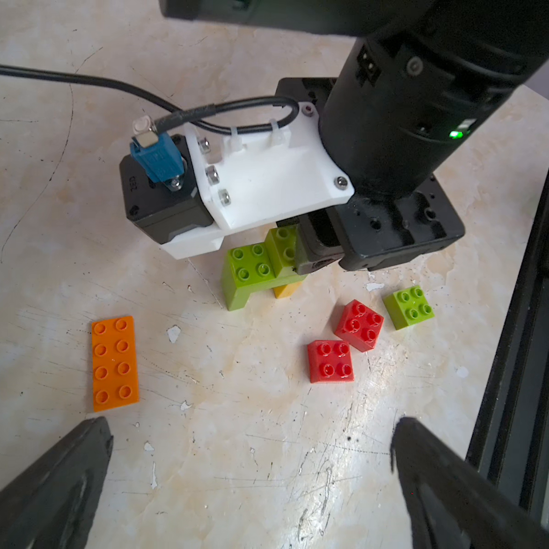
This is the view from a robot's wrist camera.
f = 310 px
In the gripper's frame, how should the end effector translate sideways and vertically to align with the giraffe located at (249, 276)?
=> Right: 0.3 centimetres; down: 2.6 centimetres
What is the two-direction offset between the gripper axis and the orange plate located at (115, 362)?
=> Left: 10.1 centimetres; down: 8.5 centimetres
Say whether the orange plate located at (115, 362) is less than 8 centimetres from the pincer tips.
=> No
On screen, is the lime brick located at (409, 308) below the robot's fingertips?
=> No
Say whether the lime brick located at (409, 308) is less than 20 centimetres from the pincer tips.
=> No
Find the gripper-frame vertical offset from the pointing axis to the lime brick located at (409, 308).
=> Down: 8.0 centimetres
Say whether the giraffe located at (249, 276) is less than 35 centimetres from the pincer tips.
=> Yes
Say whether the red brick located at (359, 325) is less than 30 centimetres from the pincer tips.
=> Yes
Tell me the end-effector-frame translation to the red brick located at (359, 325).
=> Right: 10.0 centimetres; down: 8.1 centimetres; forward: 15.6 centimetres
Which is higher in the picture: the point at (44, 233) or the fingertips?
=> The point at (44, 233)
